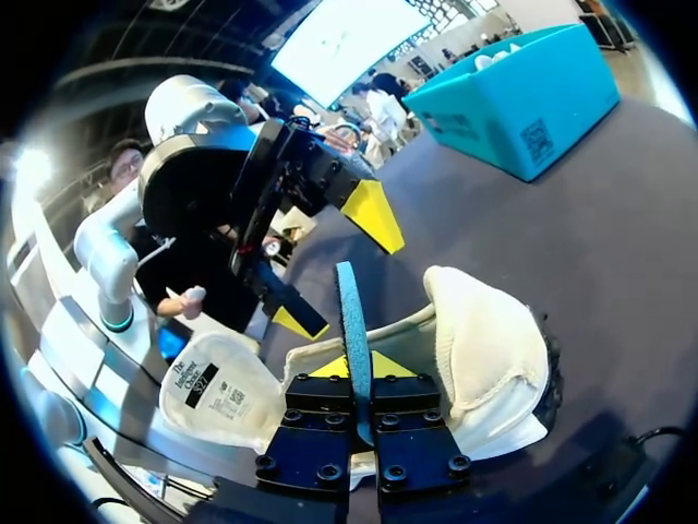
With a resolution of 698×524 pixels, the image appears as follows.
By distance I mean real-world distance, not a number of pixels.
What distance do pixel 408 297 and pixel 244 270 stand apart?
17.6 centimetres

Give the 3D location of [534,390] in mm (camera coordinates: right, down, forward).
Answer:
(70, 50, 64)

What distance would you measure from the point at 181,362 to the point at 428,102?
0.451m

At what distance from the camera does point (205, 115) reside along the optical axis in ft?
0.408

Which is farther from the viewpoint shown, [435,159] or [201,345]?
[435,159]

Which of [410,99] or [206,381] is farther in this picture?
[410,99]

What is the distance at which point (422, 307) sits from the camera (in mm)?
234

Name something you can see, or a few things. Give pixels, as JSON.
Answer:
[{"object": "insole", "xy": [350, 311]}]

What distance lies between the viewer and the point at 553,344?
0.367 feet

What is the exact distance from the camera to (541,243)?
16.2 cm

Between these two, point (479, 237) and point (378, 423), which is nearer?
point (378, 423)

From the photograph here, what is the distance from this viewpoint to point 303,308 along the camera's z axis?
166mm

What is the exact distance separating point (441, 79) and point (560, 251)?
50.7 cm

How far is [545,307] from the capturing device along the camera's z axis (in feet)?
0.433

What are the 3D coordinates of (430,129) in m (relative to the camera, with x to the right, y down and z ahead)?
(0.151, -0.319, 0.442)

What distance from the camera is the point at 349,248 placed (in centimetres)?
48.3

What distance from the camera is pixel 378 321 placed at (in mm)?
272

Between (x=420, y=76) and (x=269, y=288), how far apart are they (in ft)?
20.647
